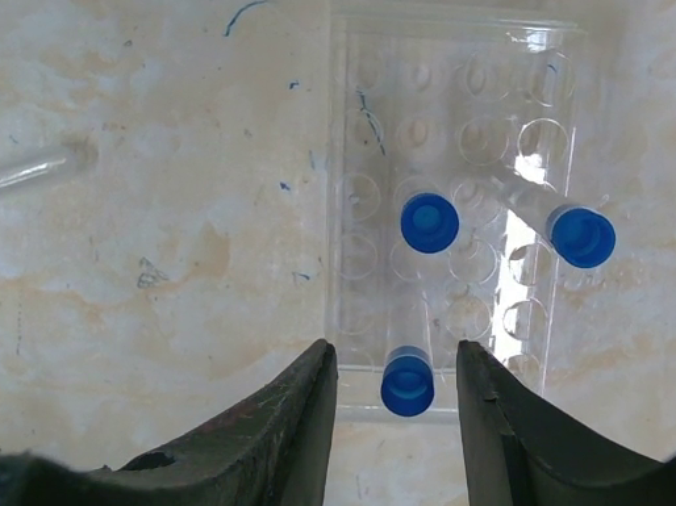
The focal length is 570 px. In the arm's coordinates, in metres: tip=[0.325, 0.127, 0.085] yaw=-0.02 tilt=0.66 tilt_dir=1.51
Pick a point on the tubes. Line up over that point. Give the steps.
Tubes: pixel (429, 222)
Spot straight below the gripper: (399, 350)
Offset right in the picture: about 0.006 m
Offset up in the picture: about 0.036 m
Picture right, in the arm's axes = (cos(yaw), sin(yaw)) = (cos(-0.02), sin(-0.02)) = (1.000, -0.020)
Picture up, in the arm's axes = (-sin(yaw), cos(yaw)) = (0.020, 1.000)
Move = offset right * picture right + offset up * picture up = 0.006 * (1.000, -0.020) + 0.036 * (0.020, 1.000) = (0.007, 0.036) m
New position = tip + move = (0.325, 0.127) + (0.007, 0.036) = (0.332, 0.163) m
Length of the move = sqrt(0.007^2 + 0.036^2) = 0.037 m
Already lined up (within 0.02 m)? 0.037 >= 0.02, so no
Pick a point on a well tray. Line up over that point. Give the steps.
Well tray: pixel (476, 96)
Spot straight below the gripper: (399, 350)
Offset right in the picture: about 0.028 m
Offset up in the picture: about 0.071 m
Picture right, in the arm's axes = (cos(yaw), sin(yaw)) = (cos(-0.02), sin(-0.02)) = (1.000, -0.020)
Picture up, in the arm's axes = (-sin(yaw), cos(yaw)) = (0.020, 1.000)
Move = offset right * picture right + offset up * picture up = 0.028 * (1.000, -0.020) + 0.071 * (0.020, 1.000) = (0.029, 0.070) m
New position = tip + move = (0.325, 0.127) + (0.029, 0.070) = (0.354, 0.197) m
Length of the move = sqrt(0.029^2 + 0.070^2) = 0.076 m
Already lined up (within 0.02 m)? 0.076 >= 0.02, so no
